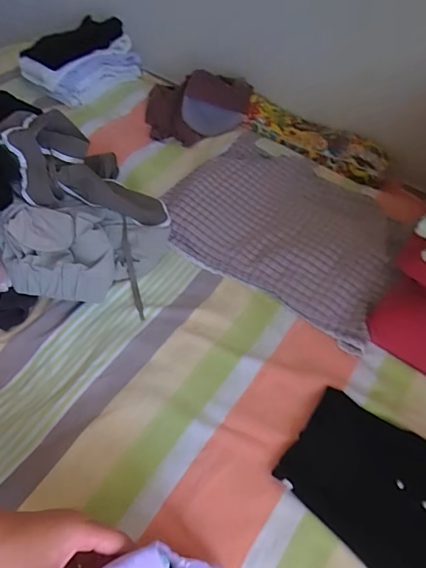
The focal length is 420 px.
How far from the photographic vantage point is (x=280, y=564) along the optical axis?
460 mm

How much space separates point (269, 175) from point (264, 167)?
27mm

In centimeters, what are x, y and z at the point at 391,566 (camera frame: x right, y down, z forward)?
(20.1, 32.2, 46.7)

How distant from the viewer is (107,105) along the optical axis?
101.6cm

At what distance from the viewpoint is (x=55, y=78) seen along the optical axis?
2.972ft

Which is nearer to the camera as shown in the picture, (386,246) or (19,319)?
(19,319)

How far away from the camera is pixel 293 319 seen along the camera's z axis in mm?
680

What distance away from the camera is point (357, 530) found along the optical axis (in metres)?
0.484

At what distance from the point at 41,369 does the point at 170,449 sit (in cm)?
21.8

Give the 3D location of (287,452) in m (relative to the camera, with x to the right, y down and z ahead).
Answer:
(0.096, 0.220, 0.534)

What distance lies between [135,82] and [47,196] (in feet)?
1.762

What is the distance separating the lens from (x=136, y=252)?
0.692 metres

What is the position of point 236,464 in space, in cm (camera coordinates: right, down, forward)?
(3.0, 23.5, 52.6)

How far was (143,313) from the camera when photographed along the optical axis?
65.5 cm

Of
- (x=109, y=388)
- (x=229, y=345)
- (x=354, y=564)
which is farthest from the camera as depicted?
(x=229, y=345)

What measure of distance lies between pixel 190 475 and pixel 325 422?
193 mm

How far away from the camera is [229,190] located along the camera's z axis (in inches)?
32.06

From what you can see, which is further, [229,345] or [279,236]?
[279,236]

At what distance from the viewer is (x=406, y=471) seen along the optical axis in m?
0.528

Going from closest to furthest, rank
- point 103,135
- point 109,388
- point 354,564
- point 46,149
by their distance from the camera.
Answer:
point 354,564 → point 109,388 → point 46,149 → point 103,135

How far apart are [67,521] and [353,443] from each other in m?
0.376

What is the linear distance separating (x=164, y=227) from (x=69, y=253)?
181 mm

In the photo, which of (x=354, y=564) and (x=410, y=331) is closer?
(x=354, y=564)
